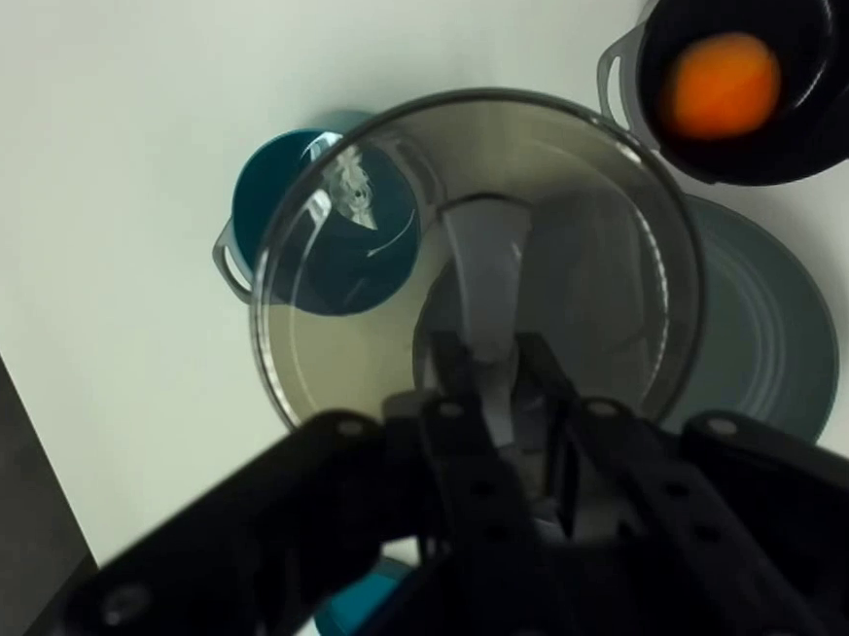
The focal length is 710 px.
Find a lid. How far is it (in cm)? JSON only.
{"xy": [608, 229], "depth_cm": 19.3}
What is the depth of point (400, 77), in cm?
44.9
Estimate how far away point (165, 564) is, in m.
0.090
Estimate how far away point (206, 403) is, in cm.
59.9
